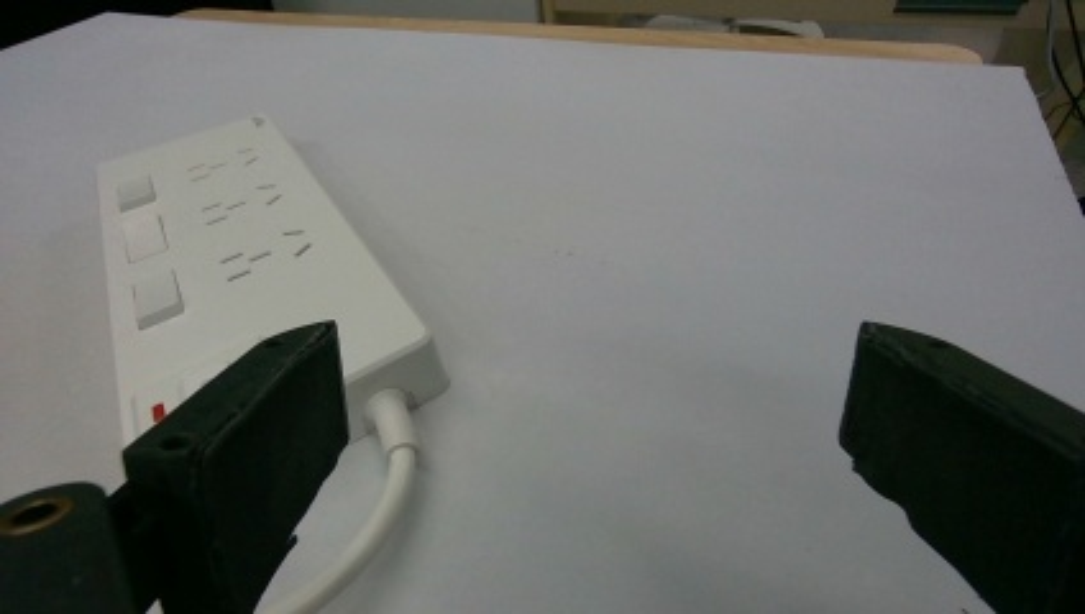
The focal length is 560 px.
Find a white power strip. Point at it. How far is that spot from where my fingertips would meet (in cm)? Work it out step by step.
Where the fingertips would meet: pixel (585, 339), depth: about 11.2 cm
White power strip: pixel (239, 259), depth: about 20.2 cm
Forward = object depth - fingertip depth = 20.2 - 11.2 = 9.0 cm
Right of the fingertips: about -11.9 cm
Down from the fingertips: about -2.4 cm
Straight-line distance = sqrt(forward^2 + right^2 + down^2) = sqrt(9.0^2 + (-11.9)^2 + (-2.4)^2) = 15.1 cm
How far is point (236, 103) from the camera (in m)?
0.38
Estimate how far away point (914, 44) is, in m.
0.41
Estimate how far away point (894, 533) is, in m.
0.14
